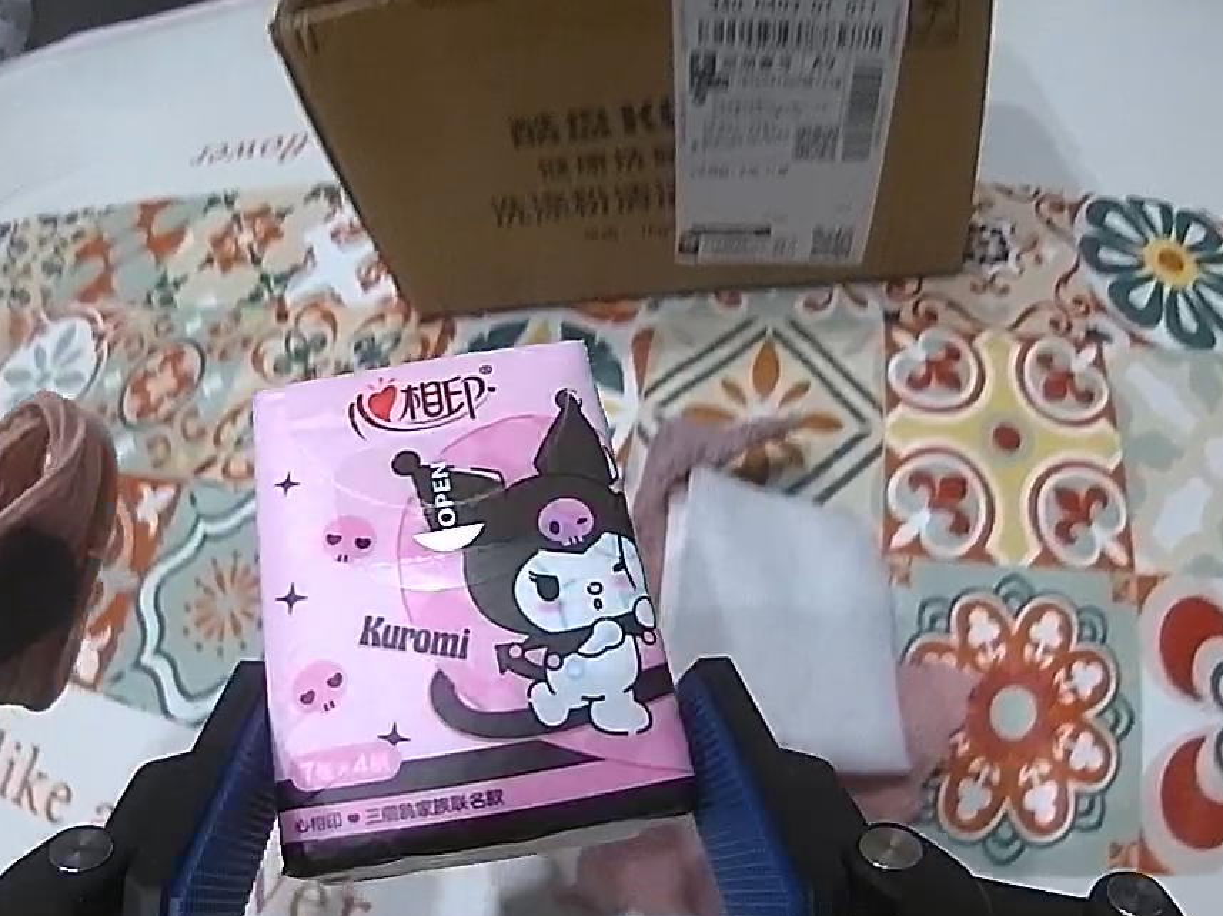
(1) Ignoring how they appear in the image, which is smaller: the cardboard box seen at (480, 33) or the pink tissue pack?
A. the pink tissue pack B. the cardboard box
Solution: A
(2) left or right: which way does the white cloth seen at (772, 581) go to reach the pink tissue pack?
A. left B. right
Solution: A
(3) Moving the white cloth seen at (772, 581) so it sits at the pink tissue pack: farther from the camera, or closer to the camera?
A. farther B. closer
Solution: B
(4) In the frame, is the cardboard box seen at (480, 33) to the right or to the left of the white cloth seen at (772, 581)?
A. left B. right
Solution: A
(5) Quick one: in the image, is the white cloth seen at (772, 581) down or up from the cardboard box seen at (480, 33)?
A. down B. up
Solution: A
